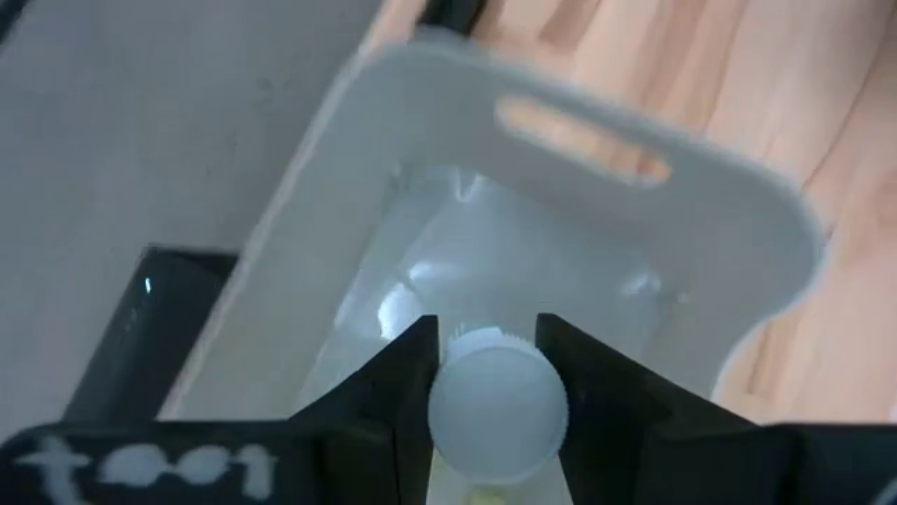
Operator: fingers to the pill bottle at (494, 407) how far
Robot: 3.0cm
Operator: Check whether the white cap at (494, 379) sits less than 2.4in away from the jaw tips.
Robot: Yes
